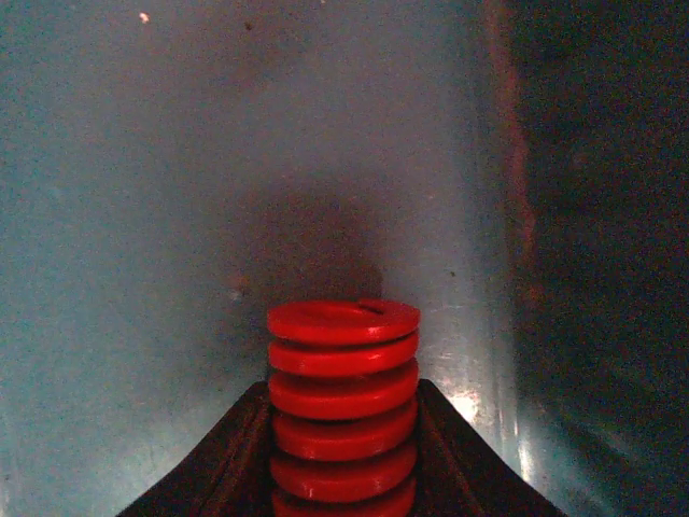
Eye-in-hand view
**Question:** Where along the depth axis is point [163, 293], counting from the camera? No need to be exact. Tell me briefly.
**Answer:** That's 10cm.

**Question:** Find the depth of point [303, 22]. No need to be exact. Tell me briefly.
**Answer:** 9cm, roughly.

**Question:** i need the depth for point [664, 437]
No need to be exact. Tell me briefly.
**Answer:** Estimated at 7cm.

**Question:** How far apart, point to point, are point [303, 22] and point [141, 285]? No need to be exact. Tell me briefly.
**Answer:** Around 7cm.

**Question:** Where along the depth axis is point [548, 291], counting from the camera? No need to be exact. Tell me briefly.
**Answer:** Looks like 9cm.

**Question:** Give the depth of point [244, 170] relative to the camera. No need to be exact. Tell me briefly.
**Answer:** That's 9cm.

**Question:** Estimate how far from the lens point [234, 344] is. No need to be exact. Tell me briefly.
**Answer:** Around 10cm.

